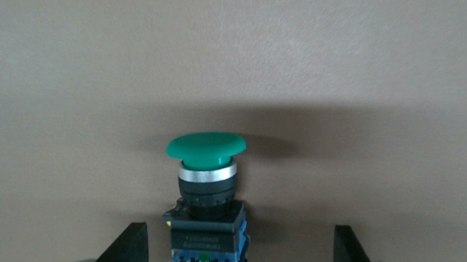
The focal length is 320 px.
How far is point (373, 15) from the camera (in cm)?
15.7
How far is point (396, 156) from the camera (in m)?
0.162
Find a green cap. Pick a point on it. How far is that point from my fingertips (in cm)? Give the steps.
Where the fingertips would meet: at (243, 232), depth: about 16.4 cm
Green cap: at (201, 151), depth: about 13.8 cm
Forward = object depth - fingertip depth = 13.8 - 16.4 = -2.6 cm
Right of the fingertips: about -1.7 cm
Down from the fingertips: about -4.5 cm
Total distance = sqrt(forward^2 + right^2 + down^2) = sqrt((-2.6)^2 + (-1.7)^2 + (-4.5)^2) = 5.5 cm
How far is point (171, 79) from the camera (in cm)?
17.0
